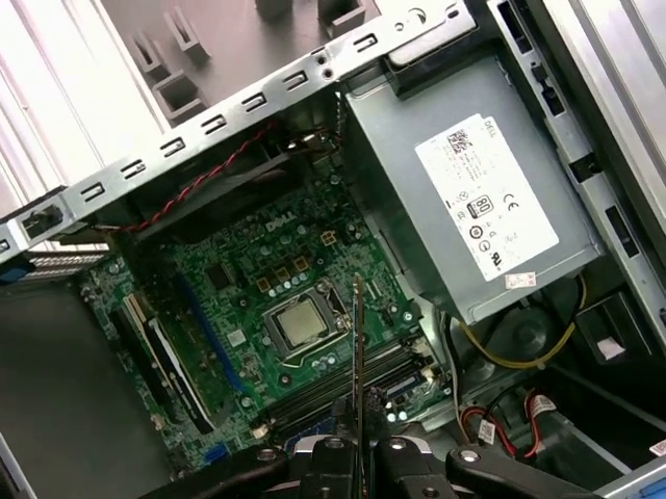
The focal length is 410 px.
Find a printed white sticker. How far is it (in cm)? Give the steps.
Pixel: (477, 177)
Opposite edges: (451, 128), (523, 262)
Span in pixels = √((523 - 451)² + (262 - 128)²) = 152 px
Real span ≈ 7.7 cm
Depth = focal length · real span / span in pixels = 410 · 7.7 / 152 = 20.8 cm
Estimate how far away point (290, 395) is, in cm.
35.2
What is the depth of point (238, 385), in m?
0.352
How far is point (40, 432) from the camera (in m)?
0.243
